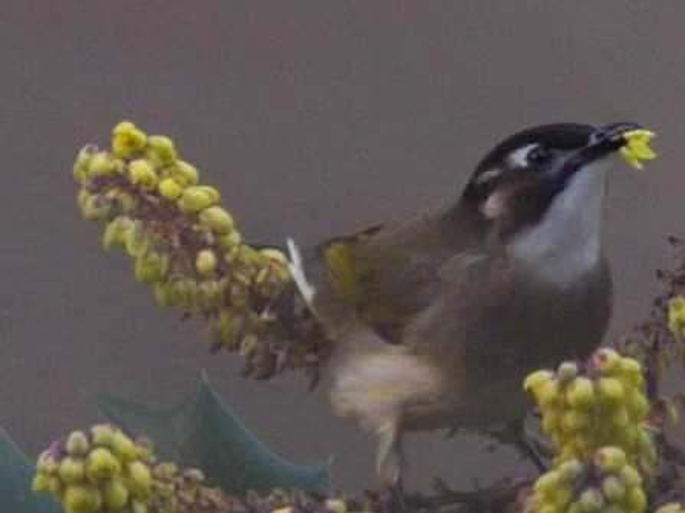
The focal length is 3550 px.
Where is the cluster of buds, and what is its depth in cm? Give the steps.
Position in the image: (193, 250)
Edges: (92, 146), (310, 369)
Apparent span = sqrt((310 - 92)**2 + (369 - 146)**2) = 312 px
Physical span ~ 7.8 cm
Distance from the camera = focal length * physical span / apparent span = 3550 * 7.8 / 312 = 88.8 cm
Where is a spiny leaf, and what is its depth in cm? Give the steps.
Position in the image: (213, 444)
Edges: (91, 392), (327, 490)
Apparent span = sqrt((327 - 91)**2 + (490 - 392)**2) = 256 px
Physical span ~ 6.3 cm
Distance from the camera = focal length * physical span / apparent span = 3550 * 6.3 / 256 = 87.4 cm
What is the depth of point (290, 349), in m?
0.935
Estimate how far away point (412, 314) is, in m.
1.235
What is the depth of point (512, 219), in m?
1.270
